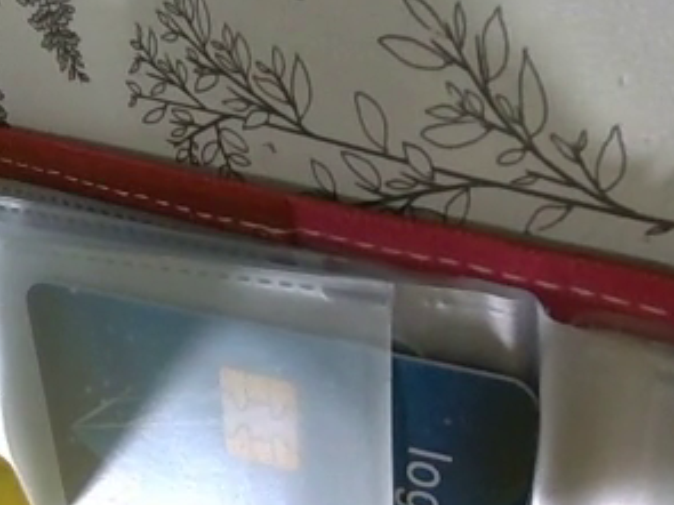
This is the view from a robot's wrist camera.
Q1. The point at (131,309) further away than the point at (448,23)? (yes/no)
A1. yes

Q2. Looking at this photo, what's the depth of the point at (227,220)?
A2. I'd estimate 94 mm.

Q3. how far away is the point at (259,39) from the point at (448,23)
A3. Around 20 mm.

Q4. Compute the depth of the point at (273,218) in camera coordinates.
A4. Depth: 90 mm.

Q5. Report the depth value at the point at (183,94).
A5. About 92 mm from the camera.

Q6. Need depth of the point at (259,39) from the camera.
A6. It's roughly 84 mm from the lens.

